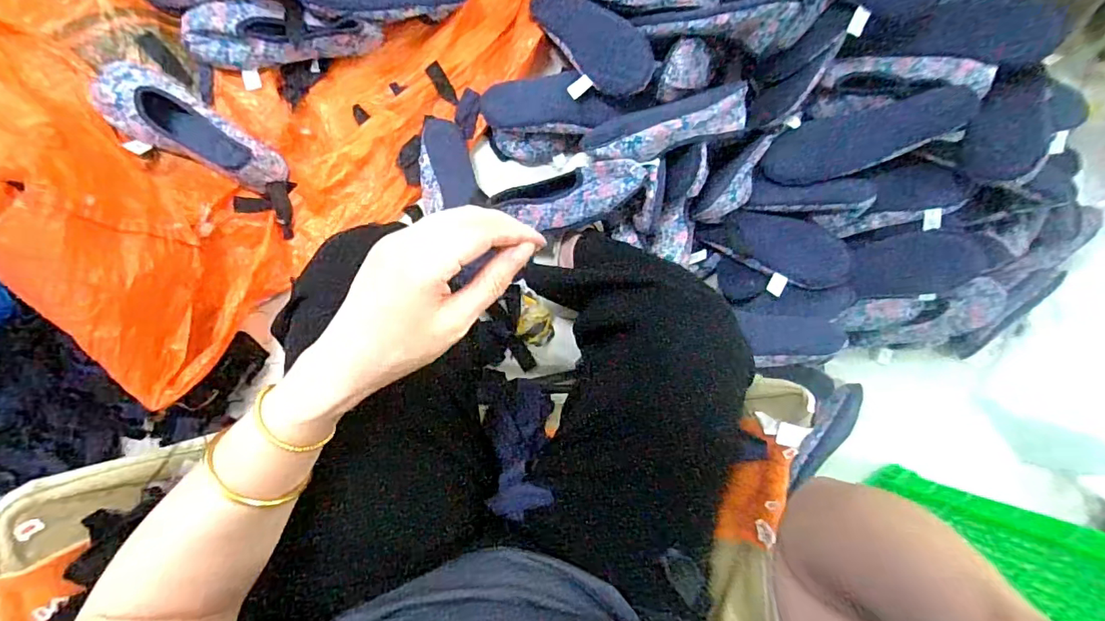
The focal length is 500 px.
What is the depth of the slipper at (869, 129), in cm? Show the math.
Edges: (759, 166), (978, 109)
Actual size parallel to the image plane: about 33.7 cm
Size in pixels = sqrt((978 - 759)^2 + (166 - 109)^2) = 226 px
Depth = focal length * actual size / size in pixels = 500 * 33.7 / 226 = 74.6 cm
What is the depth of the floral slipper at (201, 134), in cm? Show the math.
Edges: (92, 80), (287, 178)
Actual size parallel to the image plane: about 30.0 cm
Size in pixels = sqrt((287 - 92)^2 + (178 - 80)^2) = 218 px
Depth = focal length * actual size / size in pixels = 500 * 30.0 / 218 = 68.8 cm
